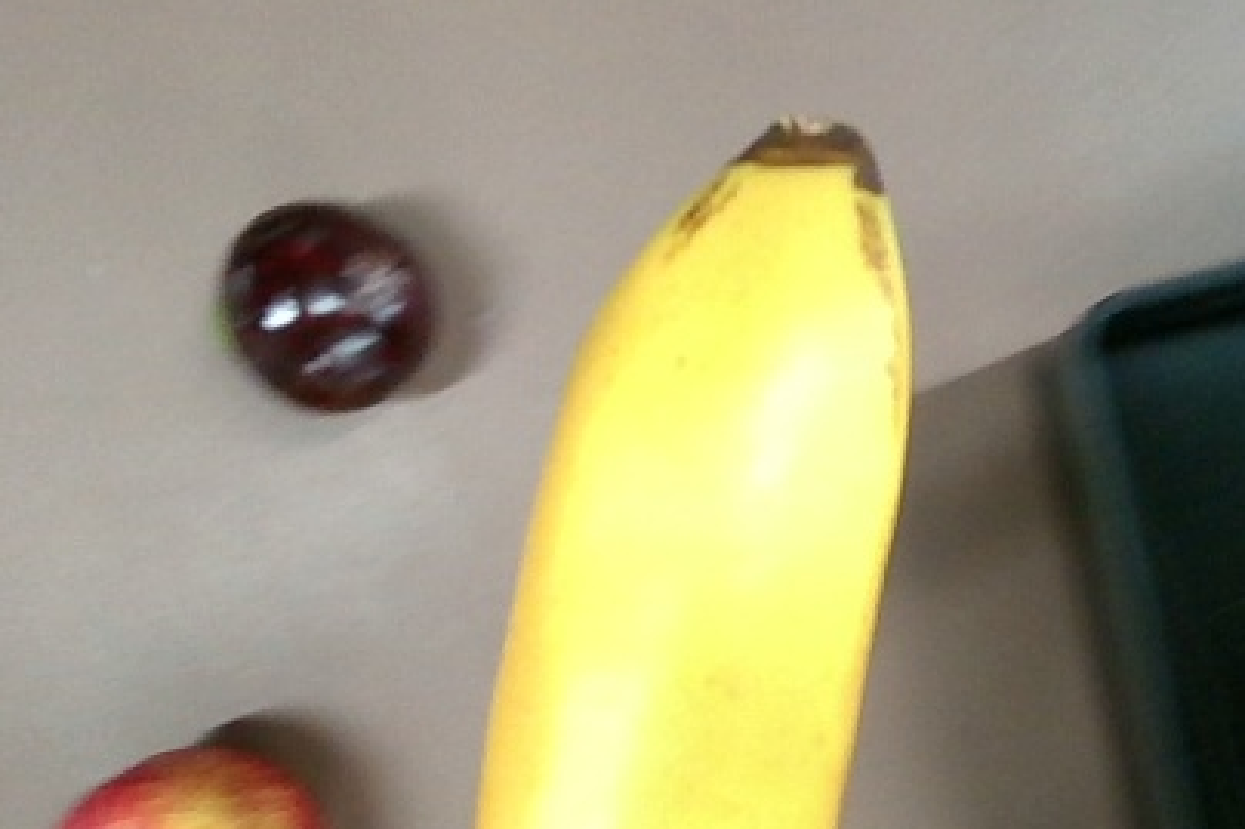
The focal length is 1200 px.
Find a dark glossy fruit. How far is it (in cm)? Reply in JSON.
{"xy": [328, 303], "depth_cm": 32.3}
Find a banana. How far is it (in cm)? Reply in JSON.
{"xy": [719, 497], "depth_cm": 10.0}
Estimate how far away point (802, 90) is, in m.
0.359
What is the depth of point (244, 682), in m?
0.392
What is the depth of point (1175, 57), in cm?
35.1
